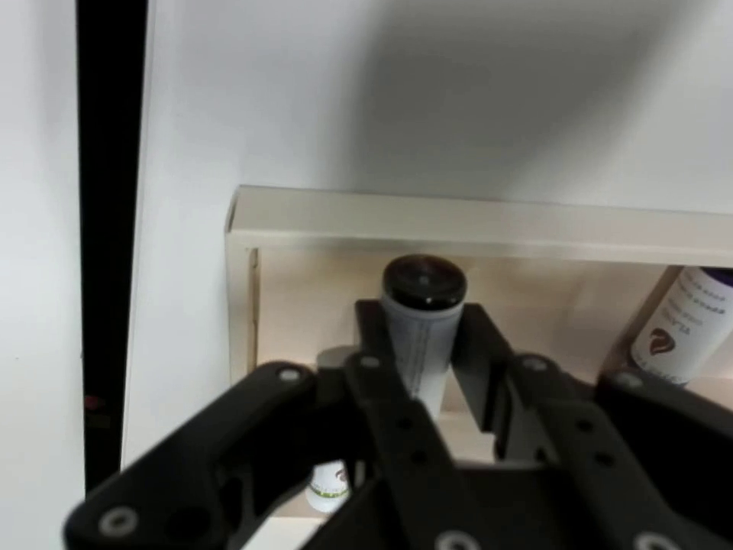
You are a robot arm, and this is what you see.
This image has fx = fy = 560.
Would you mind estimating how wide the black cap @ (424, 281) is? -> about 23 mm
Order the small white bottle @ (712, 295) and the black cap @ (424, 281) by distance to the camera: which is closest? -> the black cap
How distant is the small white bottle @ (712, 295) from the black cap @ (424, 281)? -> about 108 mm
